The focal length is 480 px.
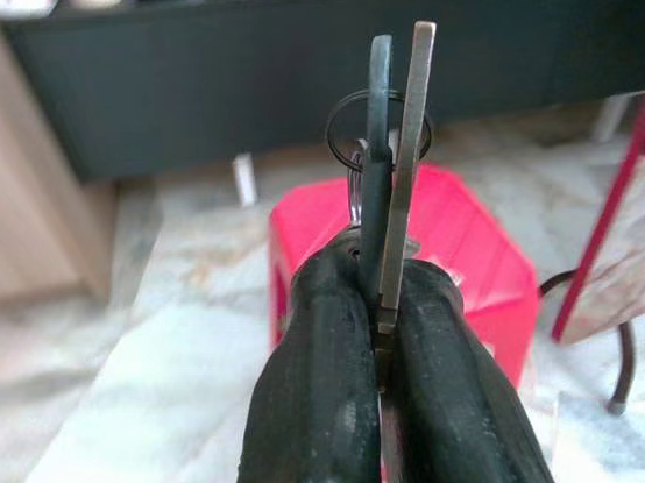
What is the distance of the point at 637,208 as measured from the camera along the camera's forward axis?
510mm

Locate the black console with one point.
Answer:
[306,76]

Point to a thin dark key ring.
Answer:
[358,134]

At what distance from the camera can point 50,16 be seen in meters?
0.815

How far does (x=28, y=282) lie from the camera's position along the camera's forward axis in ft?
3.097

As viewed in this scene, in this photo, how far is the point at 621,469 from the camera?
0.755 metres

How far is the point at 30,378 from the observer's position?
917 mm

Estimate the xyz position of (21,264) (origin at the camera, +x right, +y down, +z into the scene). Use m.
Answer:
(-0.573, 0.045, 0.913)

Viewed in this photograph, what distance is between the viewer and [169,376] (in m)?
0.912

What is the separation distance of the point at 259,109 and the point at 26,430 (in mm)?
742

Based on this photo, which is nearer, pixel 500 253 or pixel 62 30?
pixel 500 253

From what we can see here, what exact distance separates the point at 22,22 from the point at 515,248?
2.810 ft

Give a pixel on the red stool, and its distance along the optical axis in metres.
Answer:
(468, 251), 0.533 metres

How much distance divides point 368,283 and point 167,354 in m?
0.953

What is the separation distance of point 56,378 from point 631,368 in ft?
3.419

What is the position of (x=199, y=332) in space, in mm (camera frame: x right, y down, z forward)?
(-252, 187, 981)

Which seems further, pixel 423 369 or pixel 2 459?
pixel 2 459

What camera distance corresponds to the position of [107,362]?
0.938 m

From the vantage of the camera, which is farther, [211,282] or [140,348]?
[211,282]

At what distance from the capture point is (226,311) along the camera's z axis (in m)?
1.018
